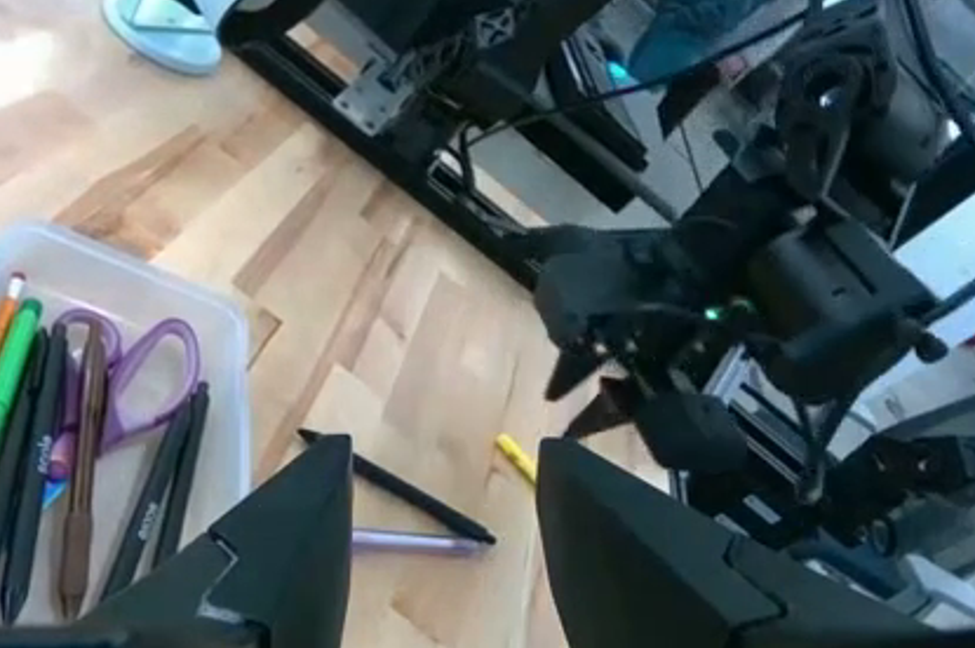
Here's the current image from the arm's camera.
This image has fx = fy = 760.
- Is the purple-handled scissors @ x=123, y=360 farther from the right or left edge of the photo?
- Right.
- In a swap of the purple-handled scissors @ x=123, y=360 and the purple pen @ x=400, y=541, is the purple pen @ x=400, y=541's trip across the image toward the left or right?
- Left.
